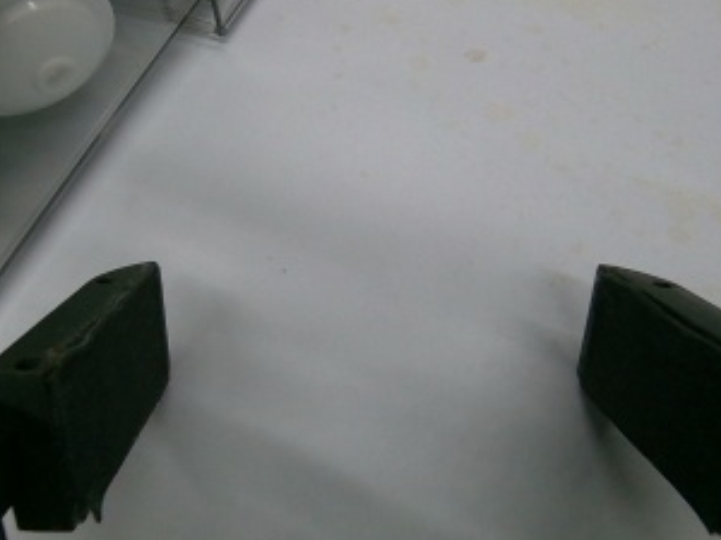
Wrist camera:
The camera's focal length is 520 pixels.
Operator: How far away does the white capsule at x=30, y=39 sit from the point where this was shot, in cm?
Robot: Approx. 9.8 cm
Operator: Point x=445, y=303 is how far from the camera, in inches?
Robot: Approx. 4.4 in
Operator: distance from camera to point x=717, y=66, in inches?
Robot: Approx. 5.8 in
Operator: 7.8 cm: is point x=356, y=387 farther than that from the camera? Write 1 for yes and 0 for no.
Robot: 1
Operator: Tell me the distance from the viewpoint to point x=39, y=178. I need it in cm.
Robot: Approx. 11.7 cm
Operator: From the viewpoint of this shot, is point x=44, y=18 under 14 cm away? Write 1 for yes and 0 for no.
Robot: 1
